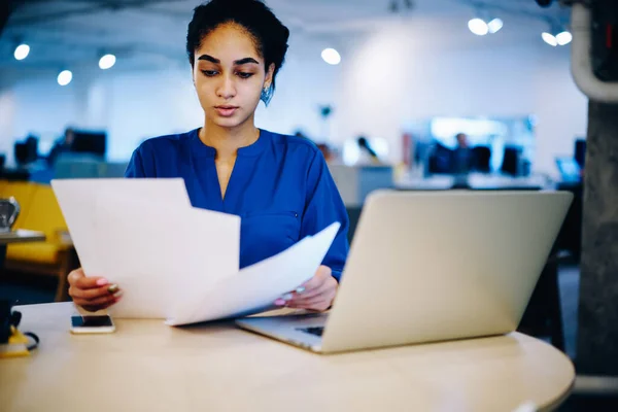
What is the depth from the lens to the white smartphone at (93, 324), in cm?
124.7
